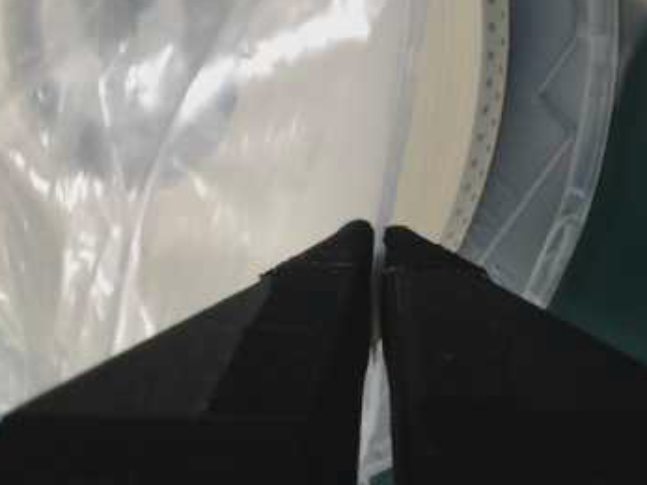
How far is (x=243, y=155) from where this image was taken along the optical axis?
0.669 feet

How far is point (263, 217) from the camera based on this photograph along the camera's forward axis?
0.665 feet

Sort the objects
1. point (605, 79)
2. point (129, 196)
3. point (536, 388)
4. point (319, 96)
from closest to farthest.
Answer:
1. point (536, 388)
2. point (605, 79)
3. point (319, 96)
4. point (129, 196)

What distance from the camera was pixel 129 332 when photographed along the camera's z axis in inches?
9.06

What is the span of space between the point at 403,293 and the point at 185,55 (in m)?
0.097

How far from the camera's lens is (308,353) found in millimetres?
106

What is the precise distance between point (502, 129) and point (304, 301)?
0.217ft

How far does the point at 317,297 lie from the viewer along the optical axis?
0.399 feet

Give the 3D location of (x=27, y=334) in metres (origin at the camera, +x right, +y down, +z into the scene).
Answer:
(-0.060, 0.019, 0.251)

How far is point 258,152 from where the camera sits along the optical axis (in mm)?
201

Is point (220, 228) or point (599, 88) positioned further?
point (220, 228)

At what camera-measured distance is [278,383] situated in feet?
0.321

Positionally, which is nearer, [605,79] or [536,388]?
[536,388]

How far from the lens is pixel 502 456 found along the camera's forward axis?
8.1cm

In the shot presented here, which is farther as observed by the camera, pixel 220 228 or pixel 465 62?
pixel 220 228

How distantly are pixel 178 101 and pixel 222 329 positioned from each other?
107 mm

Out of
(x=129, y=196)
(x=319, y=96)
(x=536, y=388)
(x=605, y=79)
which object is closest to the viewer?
(x=536, y=388)

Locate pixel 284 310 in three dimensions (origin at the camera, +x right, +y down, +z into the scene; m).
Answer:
(-0.004, 0.007, 0.117)

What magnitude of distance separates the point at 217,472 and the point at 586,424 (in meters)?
0.026

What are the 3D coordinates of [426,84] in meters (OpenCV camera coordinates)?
(0.015, -0.023, 0.176)

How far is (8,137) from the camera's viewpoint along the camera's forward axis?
0.793 ft

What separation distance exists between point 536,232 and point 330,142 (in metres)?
0.036
